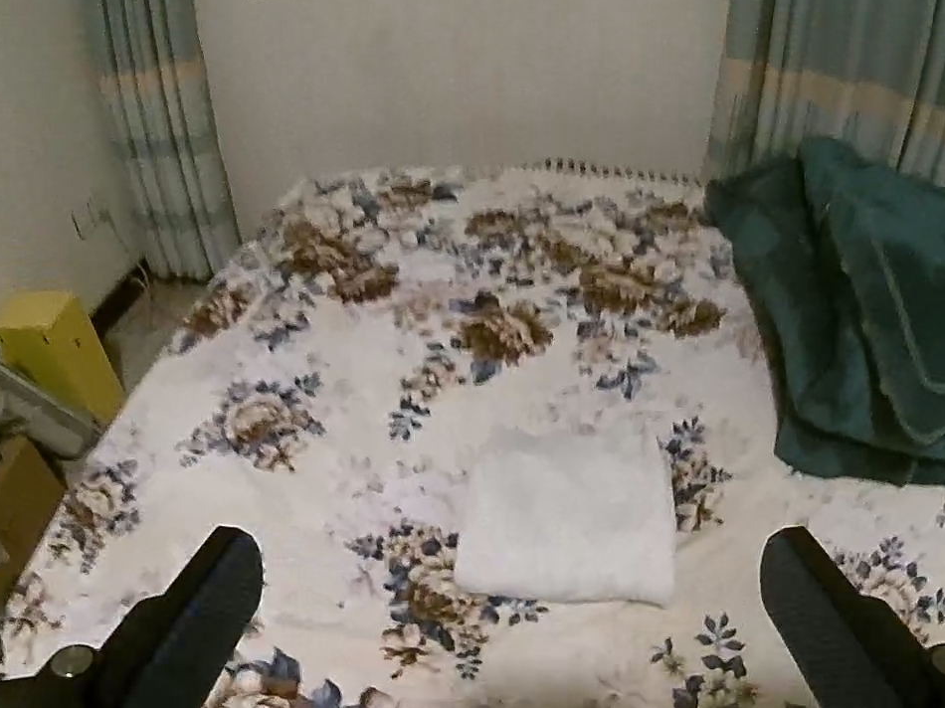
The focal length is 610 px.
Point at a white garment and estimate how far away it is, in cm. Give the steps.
Position in the image: (571, 526)
Endpoints: (463, 511), (676, 516)
Size in pixels = sqrt((676 - 463)^2 + (516 - 511)^2) = 213 px
Real size ≈ 26.2 cm
Depth = focal length * real size / size in pixels = 610 * 26.2 / 213 = 75.0 cm
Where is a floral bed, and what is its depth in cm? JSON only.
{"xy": [405, 673], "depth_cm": 58.9}
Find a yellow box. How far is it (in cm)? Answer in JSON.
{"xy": [57, 345], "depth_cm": 123.2}
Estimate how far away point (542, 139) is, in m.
1.68
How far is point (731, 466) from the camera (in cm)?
82.6
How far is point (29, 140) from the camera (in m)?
1.29
